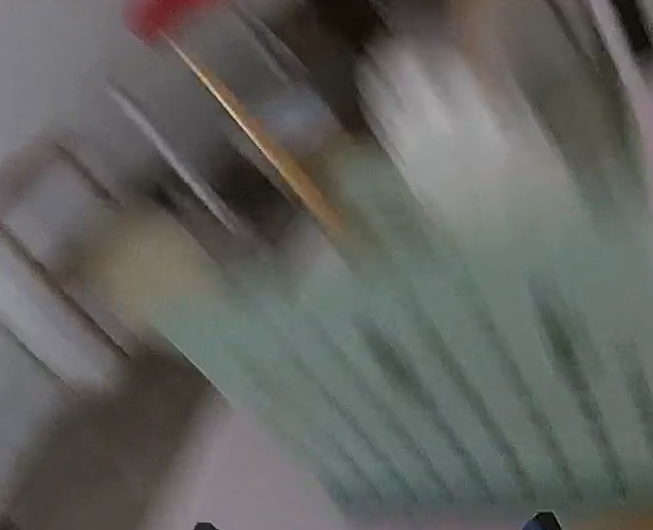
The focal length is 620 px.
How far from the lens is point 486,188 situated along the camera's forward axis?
0.150m

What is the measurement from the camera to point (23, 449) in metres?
1.888

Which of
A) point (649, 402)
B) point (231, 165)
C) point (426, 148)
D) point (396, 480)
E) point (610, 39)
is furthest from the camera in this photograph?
point (231, 165)

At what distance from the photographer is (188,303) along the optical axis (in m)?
0.229

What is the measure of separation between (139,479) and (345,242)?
1.356 meters

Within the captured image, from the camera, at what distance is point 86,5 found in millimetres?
2028

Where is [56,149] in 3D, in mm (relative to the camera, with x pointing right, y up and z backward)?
(-868, 402, -1864)

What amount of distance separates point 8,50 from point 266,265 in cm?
204.8

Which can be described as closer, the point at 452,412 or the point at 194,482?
the point at 452,412

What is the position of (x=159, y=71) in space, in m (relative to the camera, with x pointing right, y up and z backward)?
(-0.630, 0.753, -2.228)

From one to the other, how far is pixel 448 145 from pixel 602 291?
0.057 metres

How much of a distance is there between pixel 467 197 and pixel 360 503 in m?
0.189

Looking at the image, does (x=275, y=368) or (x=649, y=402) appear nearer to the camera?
(x=649, y=402)

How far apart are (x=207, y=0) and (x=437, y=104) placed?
1.172 metres

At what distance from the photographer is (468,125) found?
0.144m

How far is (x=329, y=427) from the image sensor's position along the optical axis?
0.255 meters

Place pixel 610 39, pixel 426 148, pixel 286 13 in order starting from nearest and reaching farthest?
1. pixel 426 148
2. pixel 610 39
3. pixel 286 13

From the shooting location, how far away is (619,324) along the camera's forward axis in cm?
16.3

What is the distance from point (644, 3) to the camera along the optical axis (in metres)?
1.235

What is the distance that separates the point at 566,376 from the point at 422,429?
2.70 inches

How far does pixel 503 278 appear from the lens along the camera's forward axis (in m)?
0.167

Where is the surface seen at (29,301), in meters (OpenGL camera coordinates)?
(-0.915, -0.081, -1.761)

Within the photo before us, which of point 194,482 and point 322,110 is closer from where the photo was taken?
point 194,482
